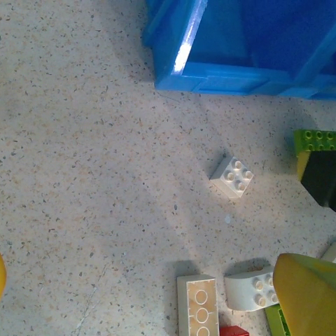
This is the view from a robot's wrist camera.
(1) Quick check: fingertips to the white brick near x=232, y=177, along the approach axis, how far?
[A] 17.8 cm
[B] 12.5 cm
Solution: [A]
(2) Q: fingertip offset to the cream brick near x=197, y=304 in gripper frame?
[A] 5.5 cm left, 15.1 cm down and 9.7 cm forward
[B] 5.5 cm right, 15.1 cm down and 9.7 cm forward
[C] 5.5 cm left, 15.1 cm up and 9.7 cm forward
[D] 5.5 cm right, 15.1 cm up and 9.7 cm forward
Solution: [B]
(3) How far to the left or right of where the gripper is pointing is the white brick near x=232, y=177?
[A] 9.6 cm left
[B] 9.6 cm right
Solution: [B]
